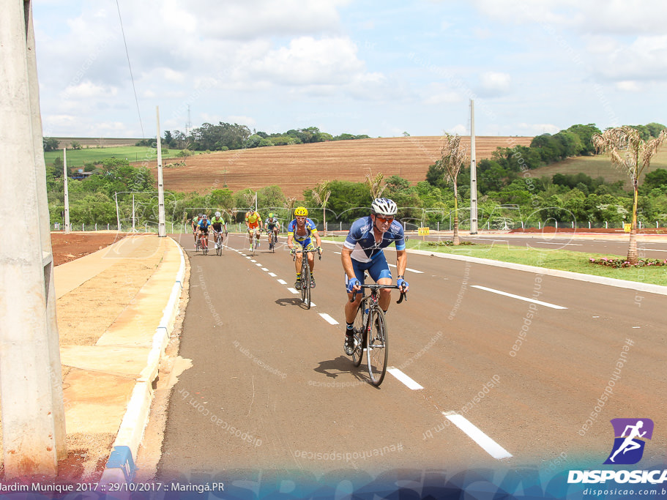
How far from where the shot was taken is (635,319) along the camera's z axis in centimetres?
1058

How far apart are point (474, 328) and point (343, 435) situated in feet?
17.6

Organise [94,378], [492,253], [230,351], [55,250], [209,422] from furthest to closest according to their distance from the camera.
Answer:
1. [55,250]
2. [492,253]
3. [230,351]
4. [94,378]
5. [209,422]

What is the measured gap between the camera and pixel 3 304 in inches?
160

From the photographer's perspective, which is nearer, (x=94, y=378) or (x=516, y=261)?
(x=94, y=378)

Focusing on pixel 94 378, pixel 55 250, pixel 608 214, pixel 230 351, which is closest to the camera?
pixel 94 378

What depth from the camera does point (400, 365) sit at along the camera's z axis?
7683 millimetres

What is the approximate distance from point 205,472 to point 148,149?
230 ft

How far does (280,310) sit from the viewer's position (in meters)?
12.5

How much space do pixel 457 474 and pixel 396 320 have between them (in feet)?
21.6

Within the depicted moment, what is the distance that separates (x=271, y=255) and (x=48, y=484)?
25706 mm

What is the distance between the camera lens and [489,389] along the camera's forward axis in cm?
658

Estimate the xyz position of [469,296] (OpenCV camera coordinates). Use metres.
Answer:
(3.09, 1.05, 14.14)

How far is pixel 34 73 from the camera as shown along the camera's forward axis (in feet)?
15.1

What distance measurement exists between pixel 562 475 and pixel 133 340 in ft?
21.0

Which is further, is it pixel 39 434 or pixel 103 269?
pixel 103 269

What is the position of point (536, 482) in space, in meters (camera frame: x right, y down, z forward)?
(1.39, 1.59, 4.28)

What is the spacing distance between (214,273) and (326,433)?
16.2 metres

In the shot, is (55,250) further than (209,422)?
Yes

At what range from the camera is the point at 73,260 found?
26.7 m

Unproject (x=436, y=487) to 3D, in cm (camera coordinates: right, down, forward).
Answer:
(69, 160, 420)

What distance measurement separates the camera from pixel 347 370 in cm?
760

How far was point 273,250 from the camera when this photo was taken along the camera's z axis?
32533 mm
